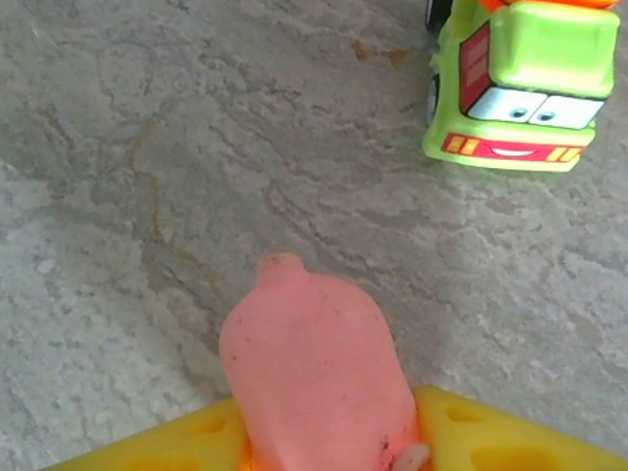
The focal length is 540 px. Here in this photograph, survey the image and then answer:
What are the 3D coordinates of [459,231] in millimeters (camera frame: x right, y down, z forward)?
(28, -1, 104)

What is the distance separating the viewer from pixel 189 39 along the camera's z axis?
11.4cm

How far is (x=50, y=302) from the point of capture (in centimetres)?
10.5

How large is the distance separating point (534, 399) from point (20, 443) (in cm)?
9.3

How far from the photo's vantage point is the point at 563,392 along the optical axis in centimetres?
9.7

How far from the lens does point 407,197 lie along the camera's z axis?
106mm

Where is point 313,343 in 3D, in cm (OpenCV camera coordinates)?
(0.0, 1.5, 7.8)

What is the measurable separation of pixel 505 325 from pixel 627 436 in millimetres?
28

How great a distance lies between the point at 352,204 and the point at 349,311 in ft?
0.101

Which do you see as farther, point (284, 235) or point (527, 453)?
point (284, 235)

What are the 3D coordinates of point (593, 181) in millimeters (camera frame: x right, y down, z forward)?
(55, -11, 105)

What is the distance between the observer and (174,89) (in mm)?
112

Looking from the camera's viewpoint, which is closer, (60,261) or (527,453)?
(527,453)

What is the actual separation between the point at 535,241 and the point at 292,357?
0.055 metres

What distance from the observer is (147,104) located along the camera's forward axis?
0.367 feet

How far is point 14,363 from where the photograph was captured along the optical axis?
102mm

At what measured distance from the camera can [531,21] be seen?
0.079 metres

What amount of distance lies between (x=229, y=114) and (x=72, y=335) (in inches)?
2.06

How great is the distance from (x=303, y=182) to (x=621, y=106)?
67mm

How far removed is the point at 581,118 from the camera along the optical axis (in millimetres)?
88

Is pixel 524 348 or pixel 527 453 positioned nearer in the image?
pixel 527 453
